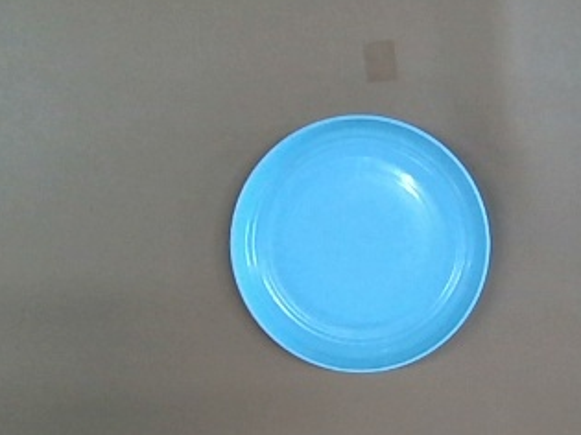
- will need to grip the blue plate at (x=362, y=233), how wide is it
[inches] Format: JSON
- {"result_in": 8}
